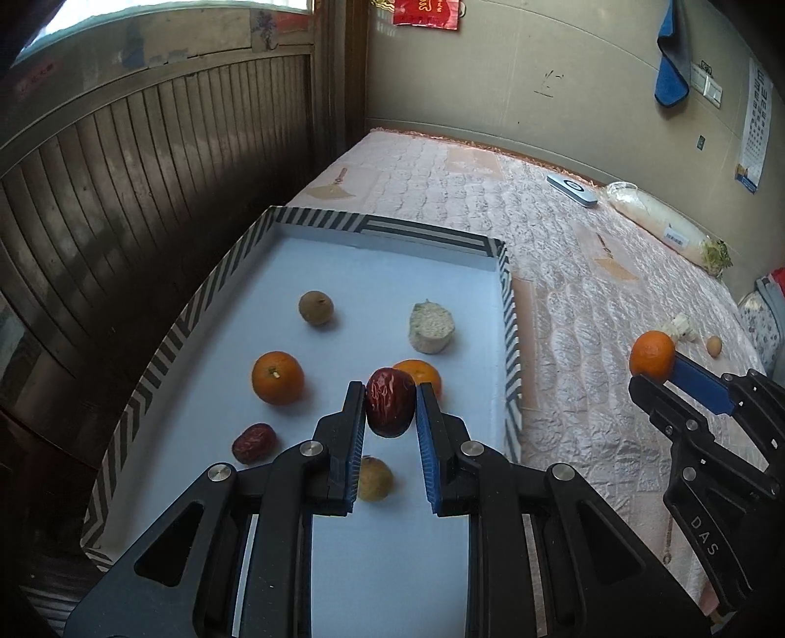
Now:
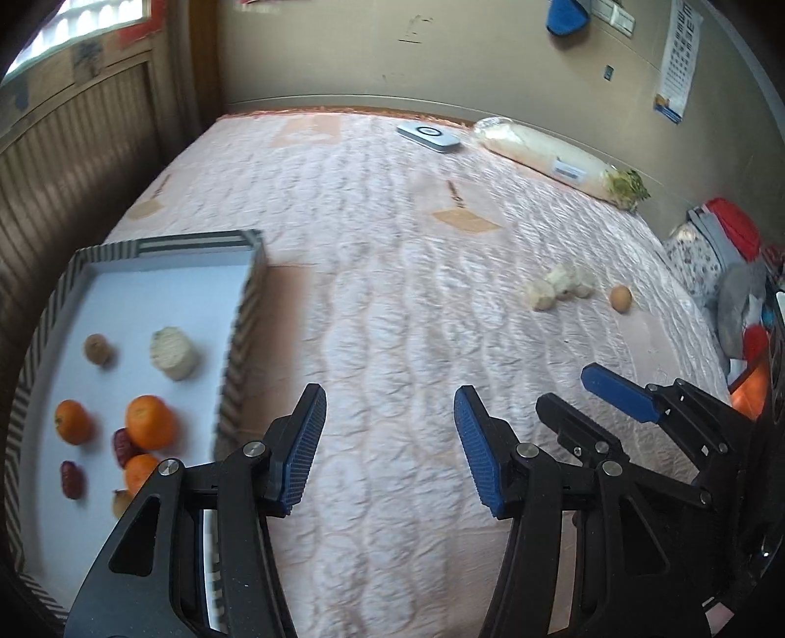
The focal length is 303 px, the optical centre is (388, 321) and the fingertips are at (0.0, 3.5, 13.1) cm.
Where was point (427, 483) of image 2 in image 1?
[623, 453]
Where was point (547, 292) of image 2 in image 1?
[675, 332]
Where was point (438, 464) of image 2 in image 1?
[629, 438]
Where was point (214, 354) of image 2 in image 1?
[467, 337]
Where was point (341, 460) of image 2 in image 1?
[575, 430]
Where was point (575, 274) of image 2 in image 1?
[689, 322]
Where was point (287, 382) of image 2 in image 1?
[532, 368]
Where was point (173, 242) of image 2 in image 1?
[411, 228]
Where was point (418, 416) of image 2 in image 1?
[614, 405]
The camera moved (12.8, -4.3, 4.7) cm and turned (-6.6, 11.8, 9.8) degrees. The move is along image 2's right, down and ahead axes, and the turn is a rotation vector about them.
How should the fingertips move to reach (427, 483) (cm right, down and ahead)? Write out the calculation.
In image 1: (623, 453)
Lens distortion: too large to triangulate
Depth ≈ 15.6 cm
Right of the camera ≈ 2.3 cm
Down from the camera ≈ 9.4 cm
Offset = (right, down, depth) − fingertips = (2.3, 9.4, 15.6) − (0.0, 3.5, 13.1) = (2.3, 5.9, 2.5) cm
Is that point where the fingertips would close? no
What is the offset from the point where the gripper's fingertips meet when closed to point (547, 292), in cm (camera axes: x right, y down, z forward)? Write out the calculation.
In image 1: (675, 332)
Lens distortion: too large to triangulate
Depth ≈ 23.6 cm
Right of the camera ≈ 13.8 cm
Down from the camera ≈ -2.5 cm
Offset = (right, down, depth) − fingertips = (13.8, -2.5, 23.6) − (0.0, 3.5, 13.1) = (13.8, -6.0, 10.5) cm
Is that point where the fingertips would close? no
